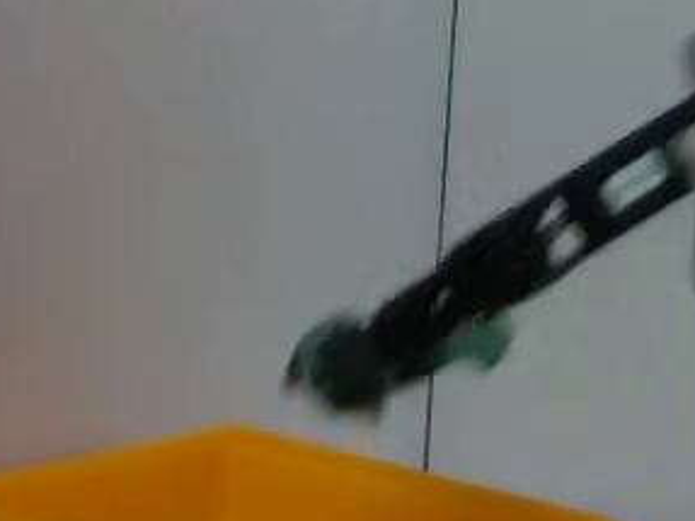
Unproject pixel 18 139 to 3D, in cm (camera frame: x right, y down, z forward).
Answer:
(-11.9, -4.4, 55.5)

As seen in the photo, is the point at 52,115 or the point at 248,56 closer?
the point at 52,115

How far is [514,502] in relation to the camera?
51.1 cm

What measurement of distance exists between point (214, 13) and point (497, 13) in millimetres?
259

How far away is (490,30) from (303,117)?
180 millimetres

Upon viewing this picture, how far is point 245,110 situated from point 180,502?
19.3 cm

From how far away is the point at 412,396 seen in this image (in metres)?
0.901

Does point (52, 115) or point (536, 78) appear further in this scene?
point (536, 78)

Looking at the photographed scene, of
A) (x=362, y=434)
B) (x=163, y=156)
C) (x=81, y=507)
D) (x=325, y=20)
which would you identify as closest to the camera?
(x=81, y=507)

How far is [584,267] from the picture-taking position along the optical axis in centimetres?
86.0

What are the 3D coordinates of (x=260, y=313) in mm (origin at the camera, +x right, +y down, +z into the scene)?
(-42, 26, 722)

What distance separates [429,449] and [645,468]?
13.9 centimetres

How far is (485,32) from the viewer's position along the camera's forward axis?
2.863ft

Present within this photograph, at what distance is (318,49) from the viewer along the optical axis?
746mm

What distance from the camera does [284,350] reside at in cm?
74.8

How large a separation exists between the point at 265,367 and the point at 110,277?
14.0cm

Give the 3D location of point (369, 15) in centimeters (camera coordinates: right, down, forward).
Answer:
(1.2, -13.1, 79.5)

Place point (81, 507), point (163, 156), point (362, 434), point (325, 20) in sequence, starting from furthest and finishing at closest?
point (362, 434) > point (325, 20) > point (163, 156) > point (81, 507)

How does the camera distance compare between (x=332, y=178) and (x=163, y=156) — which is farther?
(x=332, y=178)

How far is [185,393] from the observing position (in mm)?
671

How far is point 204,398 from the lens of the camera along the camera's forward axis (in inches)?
27.03

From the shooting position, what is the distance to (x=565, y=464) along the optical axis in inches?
34.51
